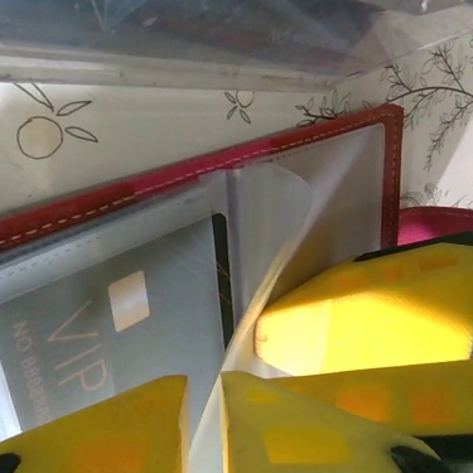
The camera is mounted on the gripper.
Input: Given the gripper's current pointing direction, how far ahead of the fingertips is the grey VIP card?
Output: 0.020 metres
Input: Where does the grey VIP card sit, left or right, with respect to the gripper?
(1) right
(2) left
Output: 2
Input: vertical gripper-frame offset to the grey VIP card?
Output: up 0.004 metres
